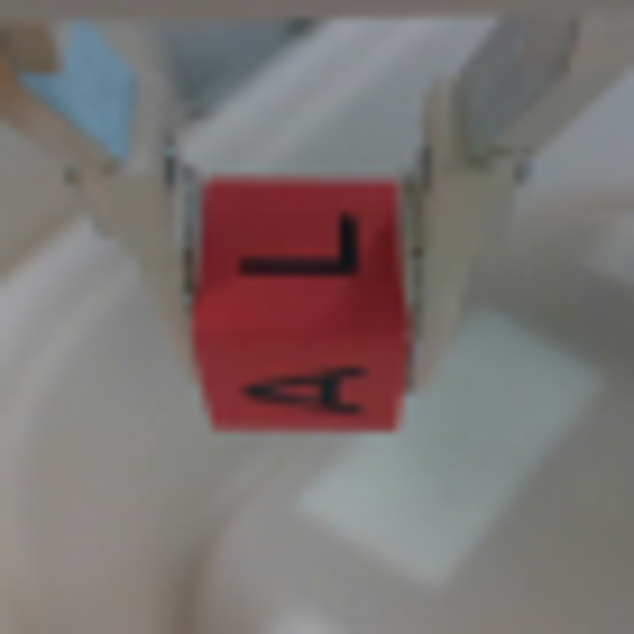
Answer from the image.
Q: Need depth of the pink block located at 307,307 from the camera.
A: 17.1 cm
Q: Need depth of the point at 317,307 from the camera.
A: 17.1 cm
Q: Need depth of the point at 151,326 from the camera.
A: 26.3 cm
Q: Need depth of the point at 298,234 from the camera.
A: 17.7 cm
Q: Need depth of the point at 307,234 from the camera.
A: 17.7 cm
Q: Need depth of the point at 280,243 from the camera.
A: 17.6 cm
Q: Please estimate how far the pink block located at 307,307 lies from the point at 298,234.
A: 1.5 cm
